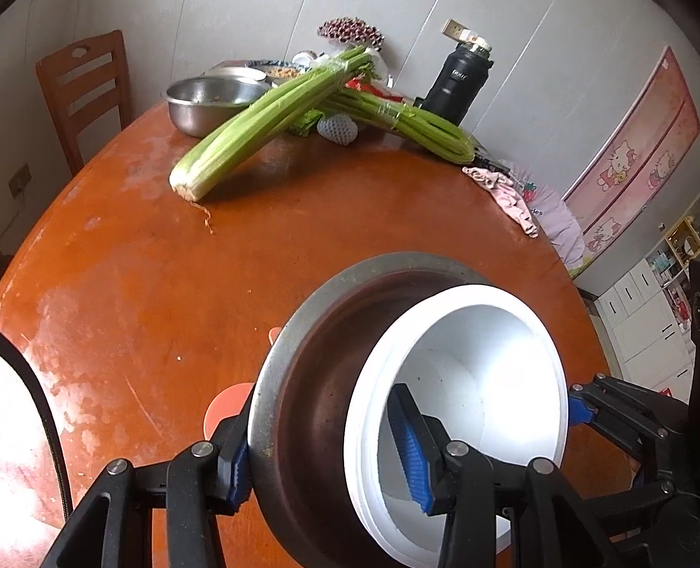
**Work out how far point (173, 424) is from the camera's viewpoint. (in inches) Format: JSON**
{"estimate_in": 5.7}

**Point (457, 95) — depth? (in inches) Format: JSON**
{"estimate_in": 21.5}

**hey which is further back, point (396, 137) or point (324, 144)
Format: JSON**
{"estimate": "point (396, 137)"}

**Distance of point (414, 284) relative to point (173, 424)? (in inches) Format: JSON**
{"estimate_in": 6.3}

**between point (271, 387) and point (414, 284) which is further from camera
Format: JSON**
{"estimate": "point (414, 284)"}

